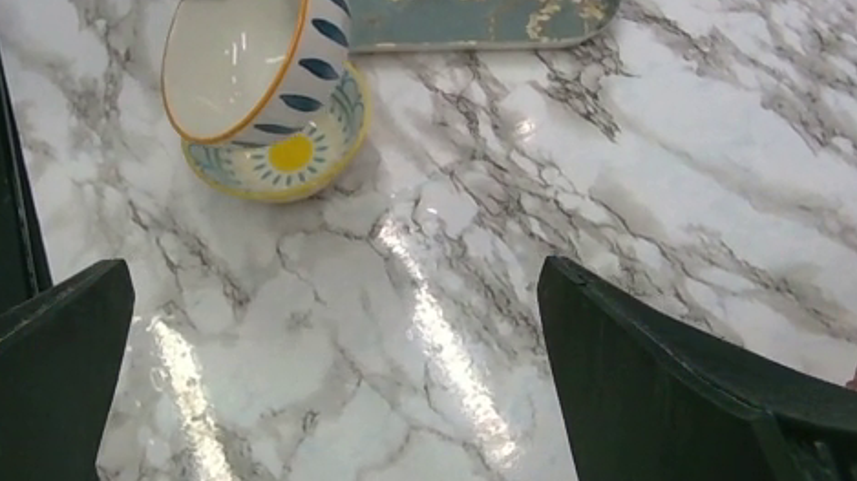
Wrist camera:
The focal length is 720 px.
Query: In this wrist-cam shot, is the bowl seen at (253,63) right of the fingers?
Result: Nope
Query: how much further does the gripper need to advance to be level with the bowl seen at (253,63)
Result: 0.21 m
